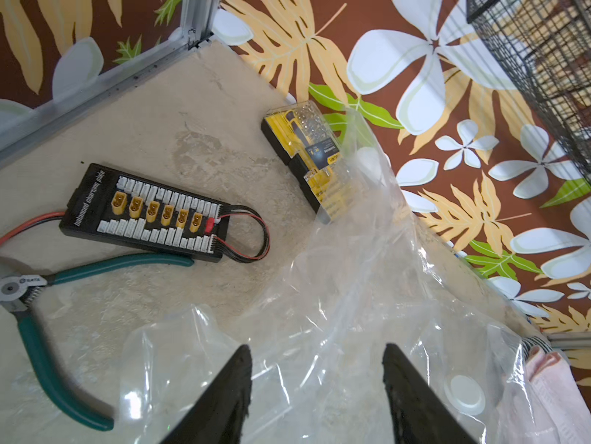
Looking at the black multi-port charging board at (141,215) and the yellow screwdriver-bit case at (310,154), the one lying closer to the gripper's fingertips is the black multi-port charging board.
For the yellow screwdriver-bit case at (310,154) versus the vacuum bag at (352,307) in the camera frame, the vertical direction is up.
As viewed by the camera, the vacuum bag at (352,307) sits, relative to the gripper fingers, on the right.
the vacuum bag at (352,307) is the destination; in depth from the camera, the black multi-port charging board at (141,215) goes farther
